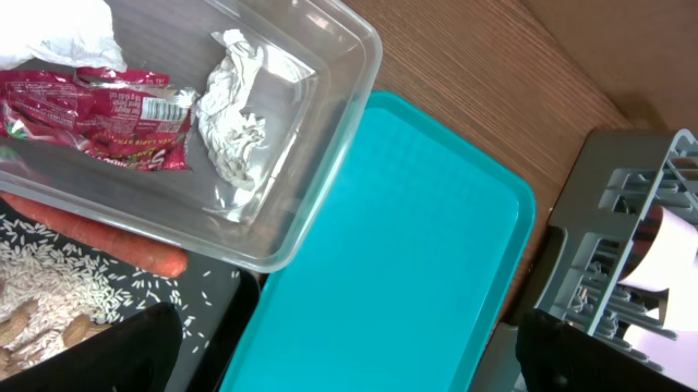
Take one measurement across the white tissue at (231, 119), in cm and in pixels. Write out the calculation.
True size ≈ 11.8 cm
Edge pixels: (231, 31), (231, 183)
Apparent size = 183 − 31 = 152 px
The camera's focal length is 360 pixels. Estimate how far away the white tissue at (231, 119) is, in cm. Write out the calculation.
Distance = focal length × true size ÷ apparent size = 360 × 11.8 ÷ 152 = 27.9 cm
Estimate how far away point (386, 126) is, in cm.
37.2
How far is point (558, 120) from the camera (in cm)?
48.8
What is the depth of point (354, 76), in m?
0.261
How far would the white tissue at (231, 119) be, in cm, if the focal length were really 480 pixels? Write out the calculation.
Distance = focal length × true size ÷ apparent size = 480 × 11.8 ÷ 152 = 37.3 cm
